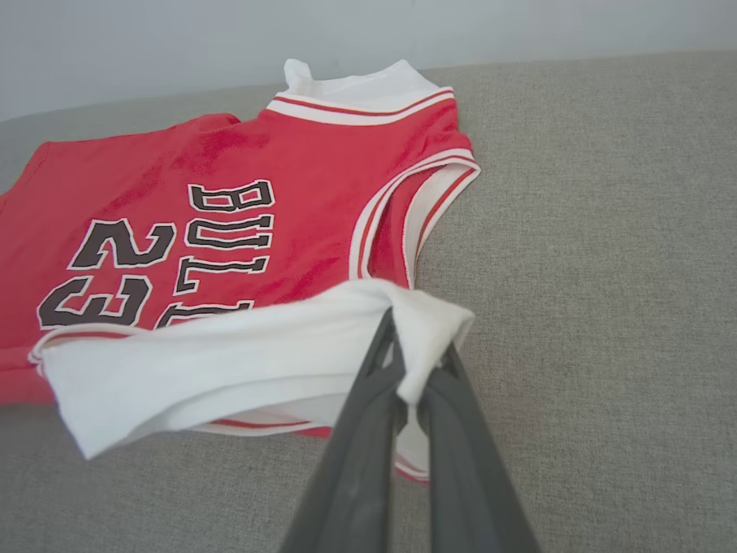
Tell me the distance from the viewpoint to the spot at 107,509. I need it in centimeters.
It's about 21.5 cm away.
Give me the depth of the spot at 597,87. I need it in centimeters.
27.3 cm from the camera.
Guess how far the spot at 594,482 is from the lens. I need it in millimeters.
The depth is 154 mm.
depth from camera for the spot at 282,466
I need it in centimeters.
19.4 cm from the camera.
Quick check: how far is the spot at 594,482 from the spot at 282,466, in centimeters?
Around 13.9 cm.
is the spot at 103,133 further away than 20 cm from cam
Yes.
